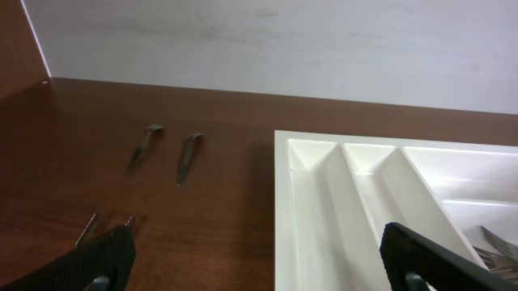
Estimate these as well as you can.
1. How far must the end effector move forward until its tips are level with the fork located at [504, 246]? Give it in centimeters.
Around 13.8 cm to go.
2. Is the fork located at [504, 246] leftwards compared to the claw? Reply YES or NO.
NO
